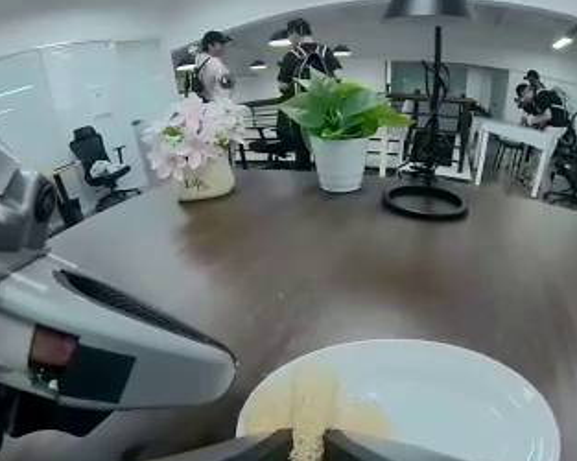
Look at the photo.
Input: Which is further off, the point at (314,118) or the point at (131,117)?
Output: The point at (131,117).
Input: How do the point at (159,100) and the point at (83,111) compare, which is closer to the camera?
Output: The point at (83,111).
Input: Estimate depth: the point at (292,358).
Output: 0.18 metres.
